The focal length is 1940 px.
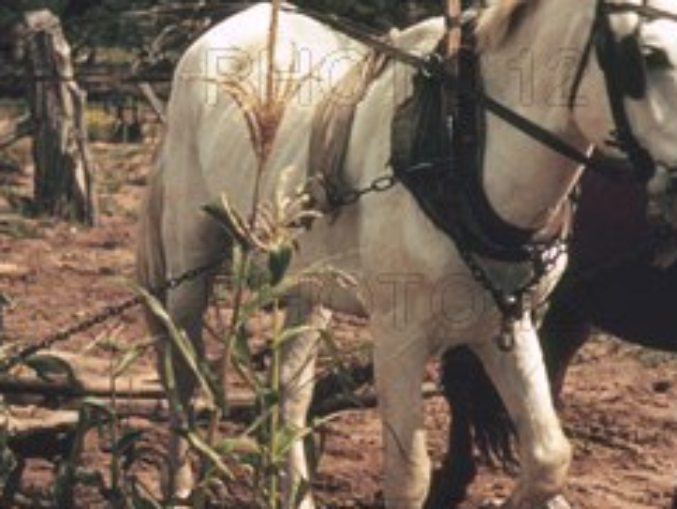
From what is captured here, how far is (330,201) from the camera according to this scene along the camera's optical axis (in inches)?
257

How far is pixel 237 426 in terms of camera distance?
877cm

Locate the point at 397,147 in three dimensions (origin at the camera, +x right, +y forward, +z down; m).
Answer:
(0.19, 6.22, -0.34)

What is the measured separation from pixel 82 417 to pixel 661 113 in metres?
2.17

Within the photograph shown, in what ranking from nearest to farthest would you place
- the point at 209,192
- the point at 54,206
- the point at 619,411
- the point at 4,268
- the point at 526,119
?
1. the point at 526,119
2. the point at 209,192
3. the point at 619,411
4. the point at 4,268
5. the point at 54,206

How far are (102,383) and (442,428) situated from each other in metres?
1.70

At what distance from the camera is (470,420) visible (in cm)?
789

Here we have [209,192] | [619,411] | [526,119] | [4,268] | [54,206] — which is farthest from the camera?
[54,206]

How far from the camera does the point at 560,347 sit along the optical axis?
808 centimetres

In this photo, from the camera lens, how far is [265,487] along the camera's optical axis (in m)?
5.51

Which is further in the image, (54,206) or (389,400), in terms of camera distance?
(54,206)

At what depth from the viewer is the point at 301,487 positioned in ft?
21.9

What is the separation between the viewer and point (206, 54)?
760 centimetres

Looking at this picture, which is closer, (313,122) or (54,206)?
(313,122)

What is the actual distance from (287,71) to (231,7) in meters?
0.74

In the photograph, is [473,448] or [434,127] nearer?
[434,127]

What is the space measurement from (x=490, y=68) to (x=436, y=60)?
0.57 ft

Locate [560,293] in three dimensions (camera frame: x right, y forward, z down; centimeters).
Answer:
(88, 769, 16)

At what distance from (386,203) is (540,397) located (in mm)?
810

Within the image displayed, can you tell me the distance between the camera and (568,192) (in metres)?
6.11

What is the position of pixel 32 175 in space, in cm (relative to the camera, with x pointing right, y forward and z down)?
(-258, 1667, -66)

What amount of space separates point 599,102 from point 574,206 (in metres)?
1.10

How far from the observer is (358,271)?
6528 millimetres
